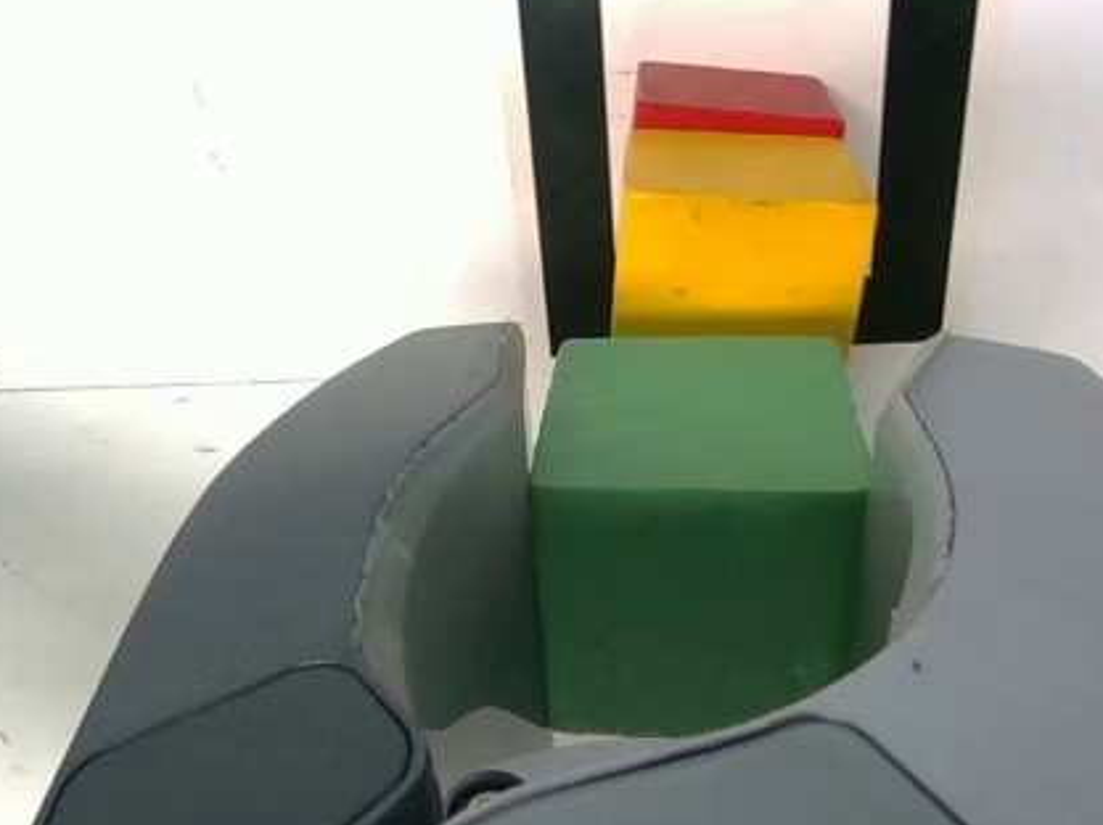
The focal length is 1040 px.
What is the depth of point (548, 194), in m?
0.25
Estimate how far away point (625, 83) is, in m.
0.23
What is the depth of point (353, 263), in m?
0.26
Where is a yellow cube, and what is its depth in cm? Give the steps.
Position in the image: (747, 231)
Edges: (620, 231), (871, 243)
Span in the image = √((871 − 620)² + (243 − 231)²) = 251 px
Real span ≈ 3.9 cm
Distance from the camera = focal length × real span / span in the image = 1040 × 3.9 / 251 = 16.2 cm
